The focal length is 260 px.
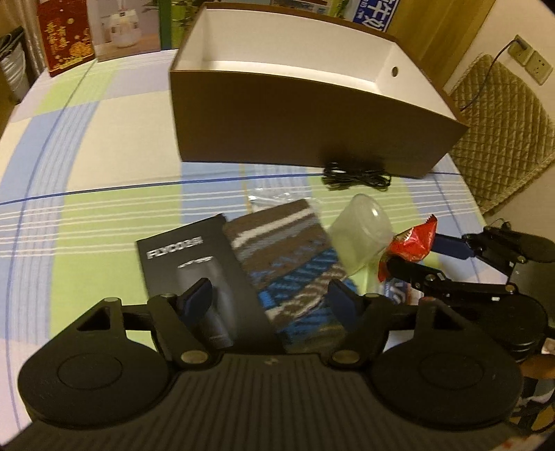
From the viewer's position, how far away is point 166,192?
0.26 m

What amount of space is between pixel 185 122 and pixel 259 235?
5.28 inches

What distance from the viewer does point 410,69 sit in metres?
0.33

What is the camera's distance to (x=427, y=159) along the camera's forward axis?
0.971 ft

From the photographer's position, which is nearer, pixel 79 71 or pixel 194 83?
pixel 194 83

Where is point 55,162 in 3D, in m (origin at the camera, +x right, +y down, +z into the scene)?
(-0.283, -0.076, 0.247)

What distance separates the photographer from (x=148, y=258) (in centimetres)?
18.0

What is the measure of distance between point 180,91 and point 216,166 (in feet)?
0.35

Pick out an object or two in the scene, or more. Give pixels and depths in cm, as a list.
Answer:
- black booklet [194,257]: 18.7 cm

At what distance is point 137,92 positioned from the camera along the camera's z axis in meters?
0.33

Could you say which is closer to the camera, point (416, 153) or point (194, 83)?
point (194, 83)

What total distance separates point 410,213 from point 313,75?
293mm

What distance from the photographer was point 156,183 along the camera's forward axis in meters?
0.26

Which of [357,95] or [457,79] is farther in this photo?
[457,79]

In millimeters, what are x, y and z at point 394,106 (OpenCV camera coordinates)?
(124, -113, 217)

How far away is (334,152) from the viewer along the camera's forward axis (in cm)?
28.3

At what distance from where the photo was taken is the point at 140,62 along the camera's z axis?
0.37 m

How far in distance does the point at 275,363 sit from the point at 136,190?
254 millimetres
